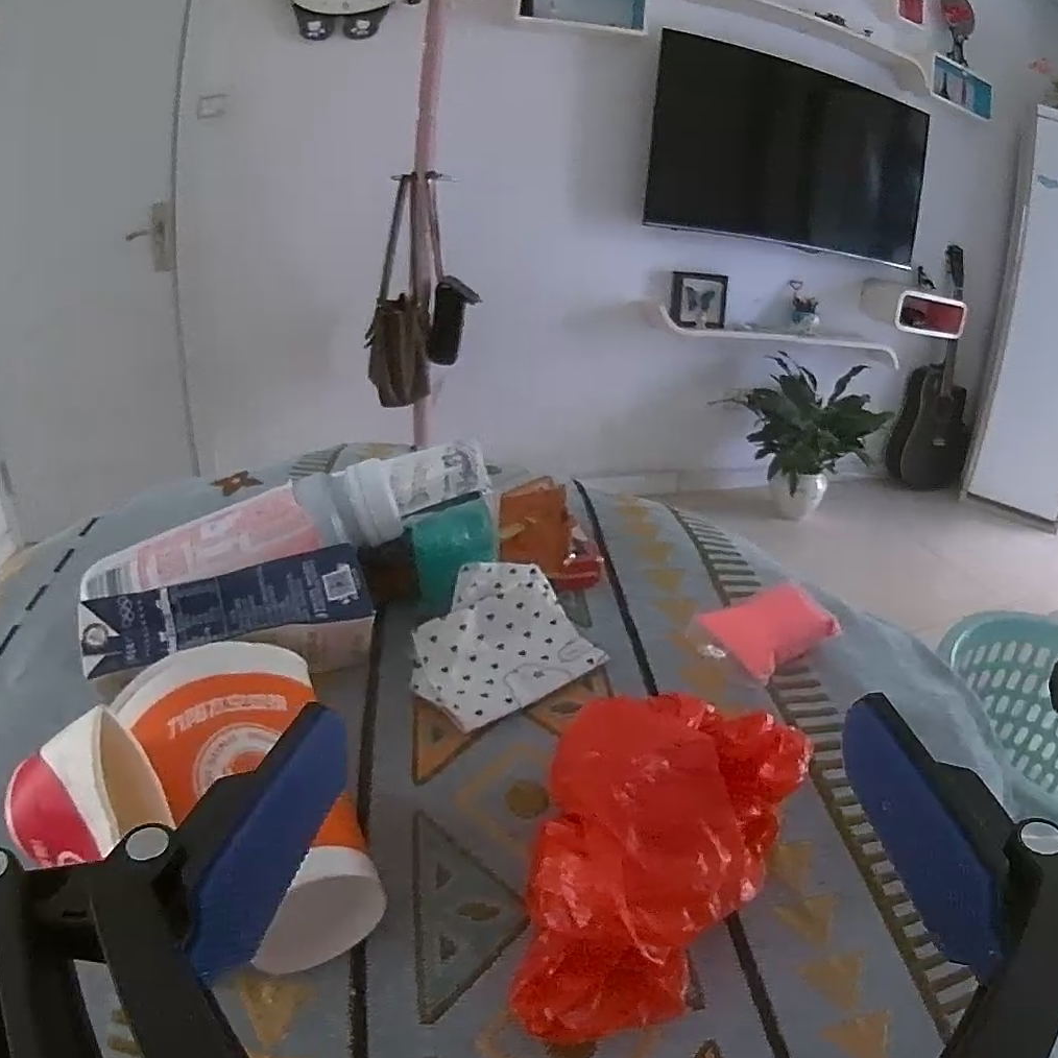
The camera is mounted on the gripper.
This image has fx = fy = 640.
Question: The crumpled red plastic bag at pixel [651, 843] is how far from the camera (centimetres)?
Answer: 17.7 centimetres

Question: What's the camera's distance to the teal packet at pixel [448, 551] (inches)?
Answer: 12.0 inches

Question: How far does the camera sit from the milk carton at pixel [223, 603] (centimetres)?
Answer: 24.0 centimetres

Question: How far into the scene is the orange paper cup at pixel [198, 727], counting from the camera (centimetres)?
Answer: 17.9 centimetres

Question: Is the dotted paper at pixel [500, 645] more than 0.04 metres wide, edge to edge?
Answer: yep

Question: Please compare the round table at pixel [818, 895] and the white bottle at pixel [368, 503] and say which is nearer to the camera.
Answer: the round table

